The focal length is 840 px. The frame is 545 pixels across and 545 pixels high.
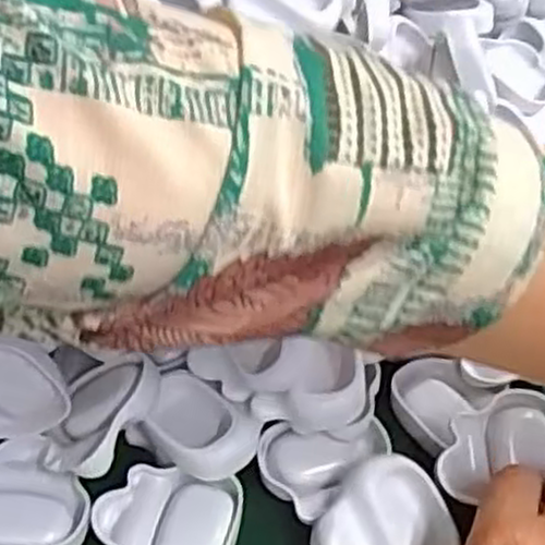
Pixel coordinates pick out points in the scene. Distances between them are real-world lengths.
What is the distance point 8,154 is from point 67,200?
1.9 cm

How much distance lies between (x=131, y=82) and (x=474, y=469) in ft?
0.81

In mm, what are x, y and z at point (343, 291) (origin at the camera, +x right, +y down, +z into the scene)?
(23, 6, 274)

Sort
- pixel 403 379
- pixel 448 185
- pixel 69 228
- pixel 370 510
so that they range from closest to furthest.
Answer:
pixel 69 228, pixel 448 185, pixel 370 510, pixel 403 379

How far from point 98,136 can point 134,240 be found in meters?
0.03

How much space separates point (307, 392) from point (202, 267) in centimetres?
14.3

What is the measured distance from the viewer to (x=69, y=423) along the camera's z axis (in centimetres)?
39.9

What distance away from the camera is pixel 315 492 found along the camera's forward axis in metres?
0.39

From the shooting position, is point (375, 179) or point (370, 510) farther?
point (370, 510)

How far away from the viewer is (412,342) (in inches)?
12.13

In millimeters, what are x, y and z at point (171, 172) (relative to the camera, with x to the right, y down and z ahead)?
(-28, -28, 241)

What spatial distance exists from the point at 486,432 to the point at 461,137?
0.18 m

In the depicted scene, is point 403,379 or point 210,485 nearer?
point 210,485

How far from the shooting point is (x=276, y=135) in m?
0.25

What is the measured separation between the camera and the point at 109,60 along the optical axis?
235 millimetres

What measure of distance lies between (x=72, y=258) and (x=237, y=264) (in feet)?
0.16

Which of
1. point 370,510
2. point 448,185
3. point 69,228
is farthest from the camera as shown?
point 370,510

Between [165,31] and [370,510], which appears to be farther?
[370,510]

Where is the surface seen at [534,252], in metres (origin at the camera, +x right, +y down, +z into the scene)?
(0.086, -0.007, 0.275)

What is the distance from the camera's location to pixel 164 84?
0.24 meters

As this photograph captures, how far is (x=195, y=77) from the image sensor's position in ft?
0.81

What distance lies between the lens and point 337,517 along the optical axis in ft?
1.18

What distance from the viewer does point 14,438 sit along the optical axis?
1.297 feet
